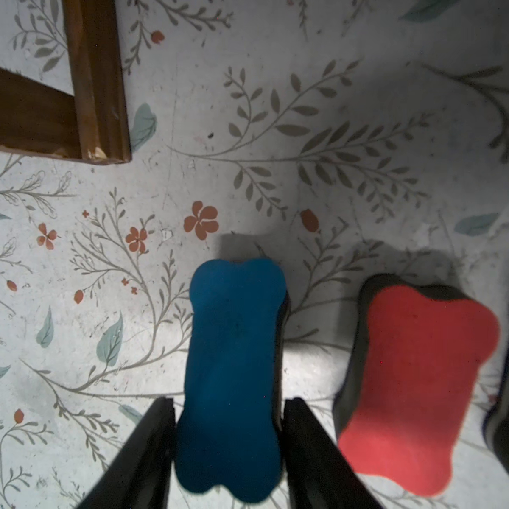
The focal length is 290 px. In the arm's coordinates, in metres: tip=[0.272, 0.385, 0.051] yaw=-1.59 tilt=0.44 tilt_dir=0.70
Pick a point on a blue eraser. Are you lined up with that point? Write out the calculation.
Blue eraser: pixel (228, 449)
Spot straight below the gripper: (232, 412)
Error right in the picture ≈ 0.002 m
Error up in the picture ≈ -0.003 m
Picture right, in the arm's axes = (cos(yaw), sin(yaw)) = (cos(-1.59), sin(-1.59)) = (-0.019, -1.000)
Picture up, in the arm's axes = (-sin(yaw), cos(yaw)) = (1.000, -0.019)
Move = error right × picture right + error up × picture up = 0.002 × (-0.019, -1.000) + (-0.003) × (1.000, -0.019) = (-0.003, -0.002) m
Goal = tip + move = (0.272, 0.385) + (-0.003, -0.002) = (0.269, 0.383) m
Distance to move = √((-0.003)² + (-0.002)²) = 0.004 m
Lined up (within 0.02 m)? 0.004 < 0.02, so yes
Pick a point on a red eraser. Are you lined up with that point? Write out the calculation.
Red eraser: pixel (429, 333)
Spot straight below the gripper: (232, 412)
Error right in the picture ≈ 0.061 m
Error up in the picture ≈ 0.025 m
Picture right, in the arm's axes = (cos(yaw), sin(yaw)) = (cos(-1.59), sin(-1.59)) = (-0.019, -1.000)
Picture up, in the arm's axes = (-sin(yaw), cos(yaw)) = (1.000, -0.019)
Move = error right × picture right + error up × picture up = 0.061 × (-0.019, -1.000) + 0.025 × (1.000, -0.019) = (0.024, -0.061) m
Goal = tip + move = (0.272, 0.385) + (0.024, -0.061) = (0.296, 0.324) m
Distance to move = √(0.024² + (-0.061)²) = 0.066 m
Lined up (within 0.02 m)? 0.066 ≥ 0.02, so no
